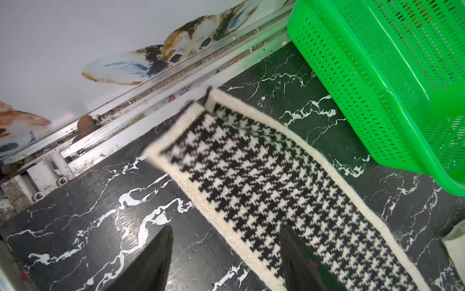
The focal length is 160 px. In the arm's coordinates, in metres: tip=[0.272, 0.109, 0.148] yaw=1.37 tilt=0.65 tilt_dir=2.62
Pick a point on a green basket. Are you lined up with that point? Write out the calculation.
Green basket: at (383, 52)
Going straight down, the gripper lands at: (205, 197)
Error right in the picture ~ 0.346 m
Error up in the picture ~ 0.248 m
Picture right, in the arm's axes = (cos(yaw), sin(yaw)) = (cos(1.37), sin(1.37)) = (0.199, 0.980)
Picture up, in the arm's axes = (-sin(yaw), cos(yaw)) = (-0.980, 0.199)
Move = error right * picture right + error up * picture up = 0.346 * (0.199, 0.980) + 0.248 * (-0.980, 0.199) = (-0.174, 0.388) m
Goal = tip + move = (0.272, 0.109) + (-0.174, 0.388) = (0.098, 0.497) m
Length of the move = sqrt((-0.174)**2 + 0.388**2) = 0.425 m
Lined up (within 0.02 m)? 0.425 >= 0.02, so no
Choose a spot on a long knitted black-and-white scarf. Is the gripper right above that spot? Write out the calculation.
Long knitted black-and-white scarf: at (255, 179)
Going straight down, the gripper lands at: (205, 197)
Error right in the picture ~ 0.068 m
Error up in the picture ~ 0.021 m
Picture right, in the arm's axes = (cos(yaw), sin(yaw)) = (cos(1.37), sin(1.37)) = (0.199, 0.980)
Picture up, in the arm's axes = (-sin(yaw), cos(yaw)) = (-0.980, 0.199)
Move = error right * picture right + error up * picture up = 0.068 * (0.199, 0.980) + 0.021 * (-0.980, 0.199) = (-0.007, 0.071) m
Goal = tip + move = (0.272, 0.109) + (-0.007, 0.071) = (0.265, 0.180) m
Length of the move = sqrt((-0.007)**2 + 0.071**2) = 0.071 m
Lined up (within 0.02 m)? 0.071 >= 0.02, so no
